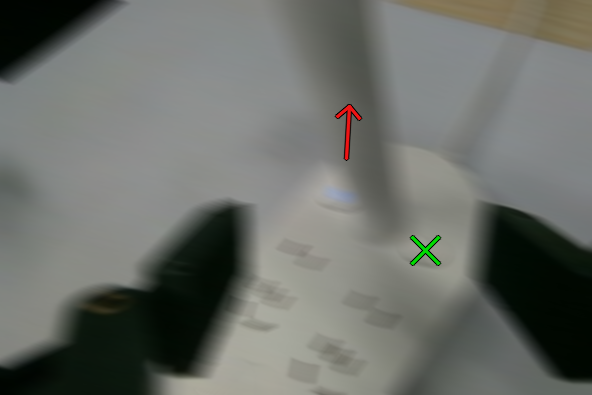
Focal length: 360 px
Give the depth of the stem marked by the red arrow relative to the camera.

9.9cm

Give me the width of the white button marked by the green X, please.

1.4cm

